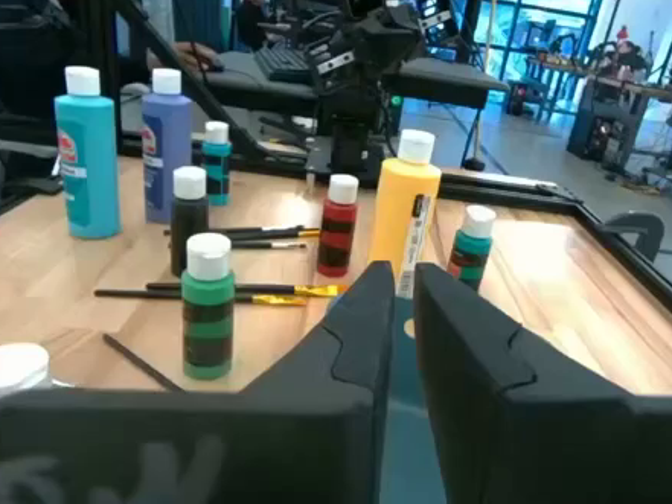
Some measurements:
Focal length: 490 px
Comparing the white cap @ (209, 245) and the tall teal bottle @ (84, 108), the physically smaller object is the white cap.
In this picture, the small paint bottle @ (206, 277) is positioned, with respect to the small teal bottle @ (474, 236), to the left.
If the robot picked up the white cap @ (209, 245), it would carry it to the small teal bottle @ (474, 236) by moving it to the right in the frame.
